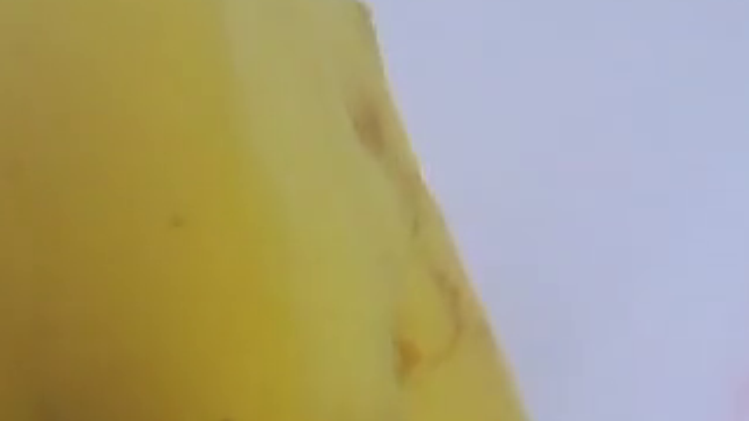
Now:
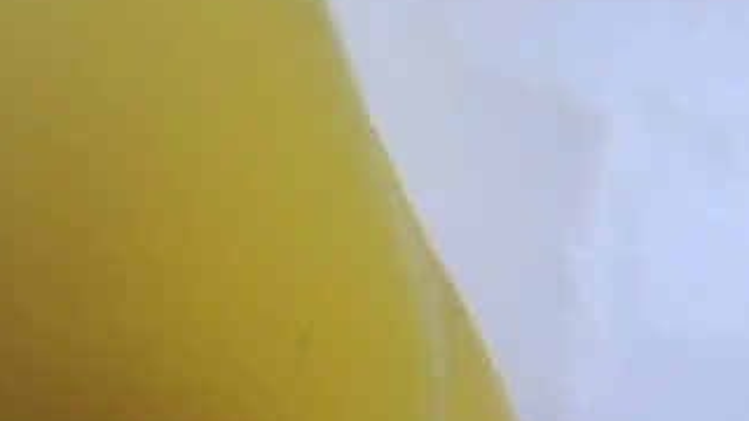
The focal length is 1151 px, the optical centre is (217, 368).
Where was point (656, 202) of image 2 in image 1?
out of view
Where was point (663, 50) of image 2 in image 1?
out of view
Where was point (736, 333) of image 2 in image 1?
out of view
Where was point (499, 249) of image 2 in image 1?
out of view
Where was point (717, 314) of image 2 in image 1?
out of view
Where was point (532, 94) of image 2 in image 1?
out of view
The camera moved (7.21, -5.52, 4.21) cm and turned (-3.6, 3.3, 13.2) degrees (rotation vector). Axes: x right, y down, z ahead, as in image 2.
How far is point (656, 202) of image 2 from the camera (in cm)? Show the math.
In image 1: out of view, so can't triangulate
Depth ≈ 13.8 cm
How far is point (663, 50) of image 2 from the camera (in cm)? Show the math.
In image 1: out of view, so can't triangulate
Depth ≈ 13.6 cm
